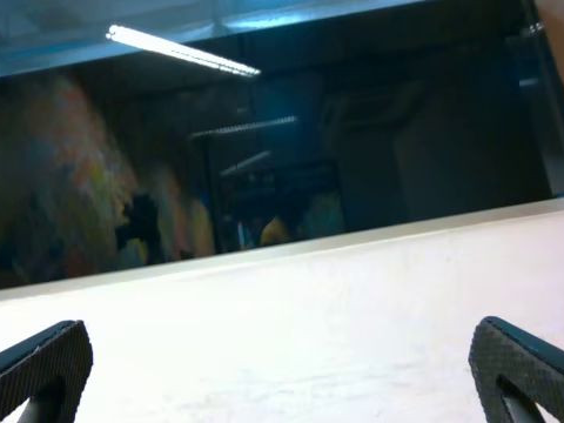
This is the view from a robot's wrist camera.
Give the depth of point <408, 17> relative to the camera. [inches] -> Roughly 28 inches
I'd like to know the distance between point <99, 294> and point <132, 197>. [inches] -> Roughly 7 inches
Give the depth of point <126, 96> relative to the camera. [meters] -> Roughly 0.71 meters
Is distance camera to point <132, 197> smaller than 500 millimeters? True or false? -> False
